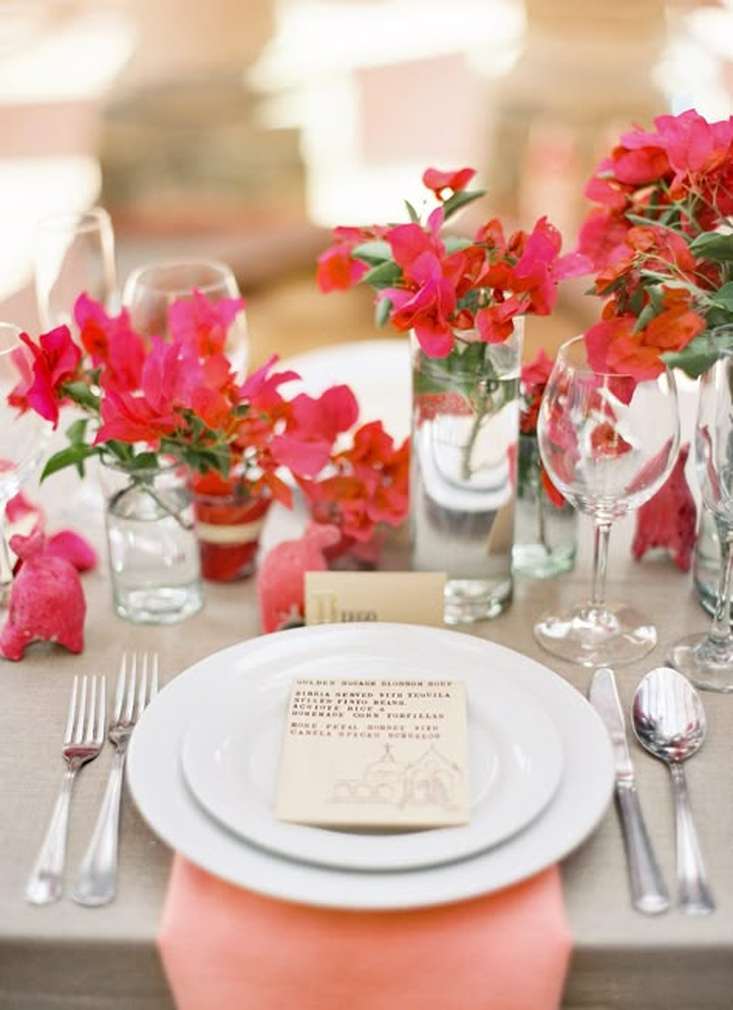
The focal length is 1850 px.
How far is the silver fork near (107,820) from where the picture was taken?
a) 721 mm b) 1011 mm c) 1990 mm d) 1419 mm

b)

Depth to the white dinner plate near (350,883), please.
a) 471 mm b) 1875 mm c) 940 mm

c)

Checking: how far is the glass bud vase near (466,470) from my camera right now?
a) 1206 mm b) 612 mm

a)

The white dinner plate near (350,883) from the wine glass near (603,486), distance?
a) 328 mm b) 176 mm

a)

